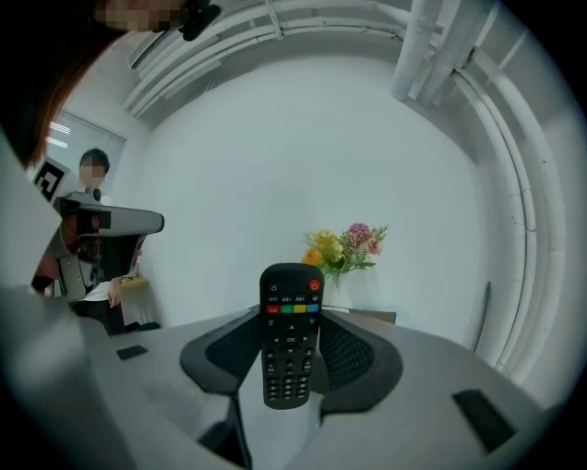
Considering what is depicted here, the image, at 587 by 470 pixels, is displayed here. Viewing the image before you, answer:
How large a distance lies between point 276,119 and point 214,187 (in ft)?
1.807

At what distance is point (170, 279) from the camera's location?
0.809 metres

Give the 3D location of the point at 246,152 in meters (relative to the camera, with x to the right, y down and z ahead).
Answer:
(-0.267, -0.474, 0.717)

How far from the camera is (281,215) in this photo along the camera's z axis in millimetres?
655

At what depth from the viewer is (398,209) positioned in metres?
0.542

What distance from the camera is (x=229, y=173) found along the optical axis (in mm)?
732

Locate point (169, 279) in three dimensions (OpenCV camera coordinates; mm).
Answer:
(-932, 327, 811)

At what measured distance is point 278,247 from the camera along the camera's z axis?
65.0 cm

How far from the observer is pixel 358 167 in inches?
23.23

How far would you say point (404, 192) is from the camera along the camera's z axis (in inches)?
21.16

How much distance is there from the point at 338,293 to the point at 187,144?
4.598 feet

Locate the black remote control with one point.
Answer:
(291, 336)

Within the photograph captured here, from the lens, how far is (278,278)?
9.9 cm

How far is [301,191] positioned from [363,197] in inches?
11.23

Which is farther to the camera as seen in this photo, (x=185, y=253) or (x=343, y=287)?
(x=185, y=253)

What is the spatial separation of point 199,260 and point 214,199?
378 millimetres

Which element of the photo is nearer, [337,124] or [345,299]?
[345,299]

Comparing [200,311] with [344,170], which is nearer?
[344,170]
